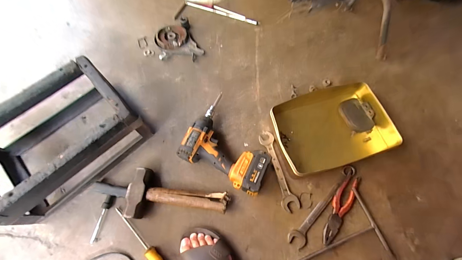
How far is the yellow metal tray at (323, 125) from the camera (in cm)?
61.5
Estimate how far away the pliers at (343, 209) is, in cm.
54.7
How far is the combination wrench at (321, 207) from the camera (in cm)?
55.1
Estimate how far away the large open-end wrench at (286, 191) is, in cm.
59.4
